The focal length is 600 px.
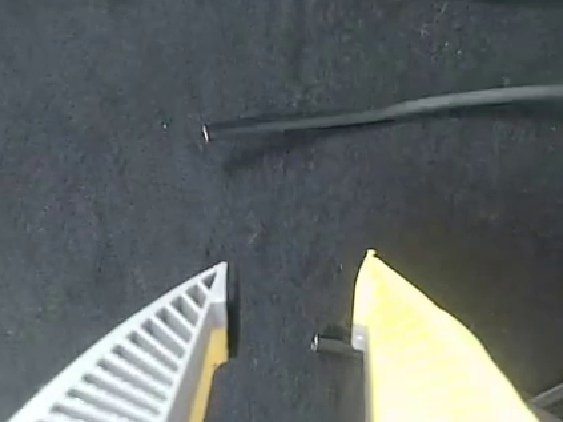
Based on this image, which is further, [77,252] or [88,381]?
[77,252]

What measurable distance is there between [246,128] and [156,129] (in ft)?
0.101

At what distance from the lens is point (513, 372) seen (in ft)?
0.647

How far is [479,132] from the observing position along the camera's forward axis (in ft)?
0.656

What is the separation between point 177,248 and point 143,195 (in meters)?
0.021

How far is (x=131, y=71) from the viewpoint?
0.204 m

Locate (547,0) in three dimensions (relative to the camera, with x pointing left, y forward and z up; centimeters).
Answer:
(-8.8, 20.1, 6.9)

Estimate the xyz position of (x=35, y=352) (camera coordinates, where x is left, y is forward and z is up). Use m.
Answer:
(0.082, 0.202, -0.047)

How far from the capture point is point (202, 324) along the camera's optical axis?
4.27 inches

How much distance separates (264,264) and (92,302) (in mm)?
59

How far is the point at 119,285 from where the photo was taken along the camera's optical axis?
0.201 meters

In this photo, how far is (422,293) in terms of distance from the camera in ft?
0.652

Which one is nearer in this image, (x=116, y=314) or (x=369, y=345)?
(x=369, y=345)

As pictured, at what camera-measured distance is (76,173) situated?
20.3cm

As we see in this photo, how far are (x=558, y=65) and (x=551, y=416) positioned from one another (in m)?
0.112

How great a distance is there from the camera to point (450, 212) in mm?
199

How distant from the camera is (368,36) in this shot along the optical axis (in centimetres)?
20.2

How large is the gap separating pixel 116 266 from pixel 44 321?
0.030 metres

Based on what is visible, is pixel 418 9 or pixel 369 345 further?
pixel 418 9

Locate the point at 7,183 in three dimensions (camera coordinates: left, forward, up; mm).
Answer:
(93, 204, 10)

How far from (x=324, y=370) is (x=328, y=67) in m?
0.100
